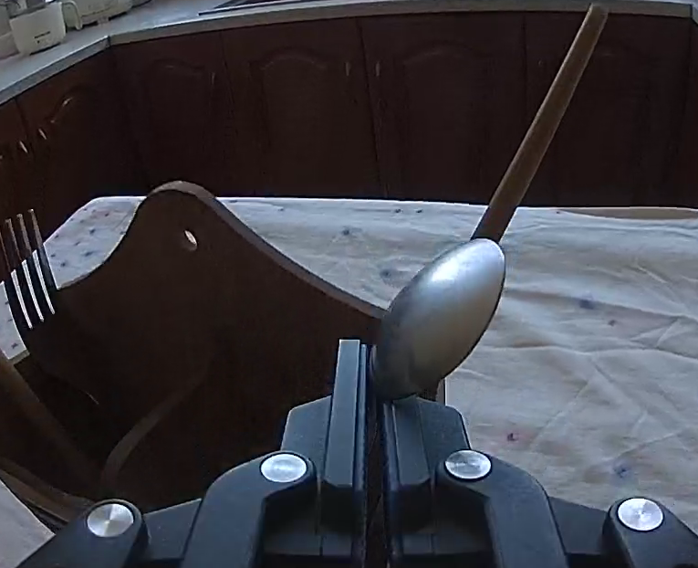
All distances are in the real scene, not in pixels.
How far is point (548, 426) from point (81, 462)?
0.737 feet

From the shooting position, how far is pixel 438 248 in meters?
0.415

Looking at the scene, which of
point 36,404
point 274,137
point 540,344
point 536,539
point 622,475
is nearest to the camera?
point 536,539

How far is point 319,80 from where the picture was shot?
1.226 meters

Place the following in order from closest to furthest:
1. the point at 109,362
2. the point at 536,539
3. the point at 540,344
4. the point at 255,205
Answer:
the point at 536,539 → the point at 109,362 → the point at 540,344 → the point at 255,205

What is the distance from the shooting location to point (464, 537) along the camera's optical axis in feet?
0.244

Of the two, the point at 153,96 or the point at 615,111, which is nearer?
the point at 615,111

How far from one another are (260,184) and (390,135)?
0.390 meters

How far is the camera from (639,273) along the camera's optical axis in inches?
14.10

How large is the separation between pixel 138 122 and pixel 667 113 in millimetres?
1347

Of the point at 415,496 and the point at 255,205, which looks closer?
the point at 415,496

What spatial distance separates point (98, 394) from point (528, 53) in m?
1.099

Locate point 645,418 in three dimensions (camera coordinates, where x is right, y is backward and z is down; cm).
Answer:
(15.9, -26.9, 7.7)

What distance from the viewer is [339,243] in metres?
0.441

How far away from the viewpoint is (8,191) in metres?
1.095

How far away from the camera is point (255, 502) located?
76 mm

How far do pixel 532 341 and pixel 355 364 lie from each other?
9.66 inches

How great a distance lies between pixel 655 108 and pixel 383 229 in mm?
898

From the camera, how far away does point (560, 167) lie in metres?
1.174

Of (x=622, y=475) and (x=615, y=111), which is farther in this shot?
(x=615, y=111)

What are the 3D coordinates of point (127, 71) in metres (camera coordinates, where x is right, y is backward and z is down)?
(-0.606, -1.356, -0.556)

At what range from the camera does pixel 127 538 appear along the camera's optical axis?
6.7 centimetres

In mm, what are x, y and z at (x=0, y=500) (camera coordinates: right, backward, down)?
(-208, -274, 138)
